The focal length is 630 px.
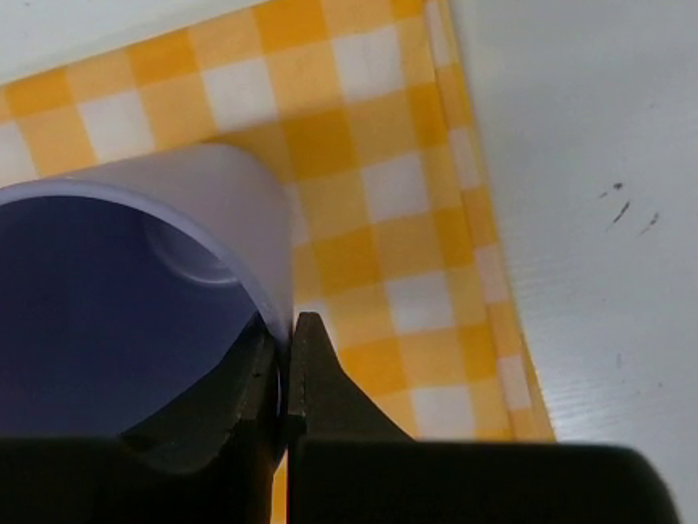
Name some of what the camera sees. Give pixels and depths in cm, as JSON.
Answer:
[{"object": "cup", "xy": [90, 330], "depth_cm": 18.6}]

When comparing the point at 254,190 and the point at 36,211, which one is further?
the point at 254,190

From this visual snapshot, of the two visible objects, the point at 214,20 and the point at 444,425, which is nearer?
the point at 214,20

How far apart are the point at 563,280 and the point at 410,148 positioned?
90 millimetres

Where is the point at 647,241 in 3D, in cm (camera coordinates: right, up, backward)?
(12.9, 0.9, -27.9)

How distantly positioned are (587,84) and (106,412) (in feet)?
0.73

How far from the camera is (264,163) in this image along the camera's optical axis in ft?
0.83

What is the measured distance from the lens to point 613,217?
0.28 m

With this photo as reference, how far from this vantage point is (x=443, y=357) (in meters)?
0.28

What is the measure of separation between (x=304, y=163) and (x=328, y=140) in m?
0.01

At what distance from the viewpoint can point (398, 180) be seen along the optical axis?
260mm

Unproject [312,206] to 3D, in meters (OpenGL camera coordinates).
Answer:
(-0.015, 0.023, -0.260)

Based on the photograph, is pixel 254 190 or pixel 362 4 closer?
pixel 254 190

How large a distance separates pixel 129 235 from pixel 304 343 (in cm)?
12.7

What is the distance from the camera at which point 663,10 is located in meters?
0.26

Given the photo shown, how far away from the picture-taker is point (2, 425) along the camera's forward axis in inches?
5.70

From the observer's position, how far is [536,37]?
26.1 cm

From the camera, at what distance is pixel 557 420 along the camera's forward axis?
293 mm
